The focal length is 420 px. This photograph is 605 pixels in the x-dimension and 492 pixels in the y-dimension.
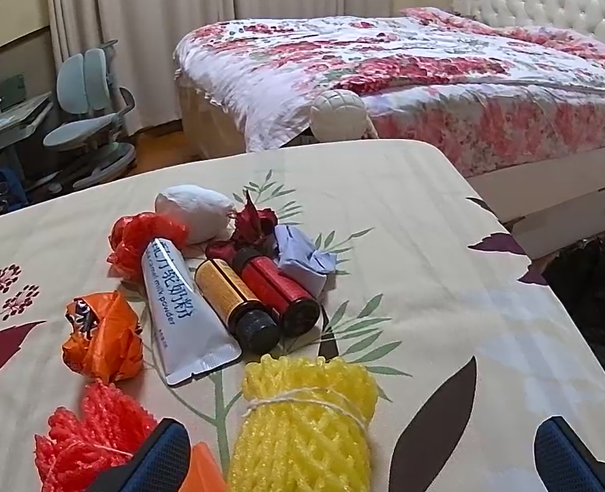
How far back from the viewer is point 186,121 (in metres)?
2.238

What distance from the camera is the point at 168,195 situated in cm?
29.8

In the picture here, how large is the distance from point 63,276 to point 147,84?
2728mm

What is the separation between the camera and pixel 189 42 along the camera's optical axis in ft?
5.792

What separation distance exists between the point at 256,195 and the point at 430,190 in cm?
15.2

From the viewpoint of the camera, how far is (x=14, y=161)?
2.226 meters

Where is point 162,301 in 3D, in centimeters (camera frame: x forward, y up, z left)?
(22.9, -2.9, 8.0)

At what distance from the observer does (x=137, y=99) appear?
2647mm

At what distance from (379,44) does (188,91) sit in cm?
103.7

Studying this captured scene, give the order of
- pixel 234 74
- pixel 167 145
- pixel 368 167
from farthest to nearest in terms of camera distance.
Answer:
pixel 167 145 > pixel 234 74 > pixel 368 167

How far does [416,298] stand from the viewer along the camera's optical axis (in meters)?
0.239

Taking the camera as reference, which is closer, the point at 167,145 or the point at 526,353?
the point at 526,353

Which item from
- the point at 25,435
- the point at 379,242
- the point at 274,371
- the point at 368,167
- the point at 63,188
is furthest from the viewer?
the point at 63,188

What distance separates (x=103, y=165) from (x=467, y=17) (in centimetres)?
256.2

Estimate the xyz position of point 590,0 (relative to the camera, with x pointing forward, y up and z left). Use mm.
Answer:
(1619, 1442, -1473)

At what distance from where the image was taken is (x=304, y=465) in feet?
0.386

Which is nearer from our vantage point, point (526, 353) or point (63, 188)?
point (526, 353)

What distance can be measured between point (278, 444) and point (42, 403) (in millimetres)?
164

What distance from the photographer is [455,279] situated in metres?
0.250

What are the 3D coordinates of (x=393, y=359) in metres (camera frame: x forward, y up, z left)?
(0.202, -0.057, -0.045)

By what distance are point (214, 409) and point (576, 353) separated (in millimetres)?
197

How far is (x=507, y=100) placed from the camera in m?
0.801

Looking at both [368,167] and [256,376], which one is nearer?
[256,376]
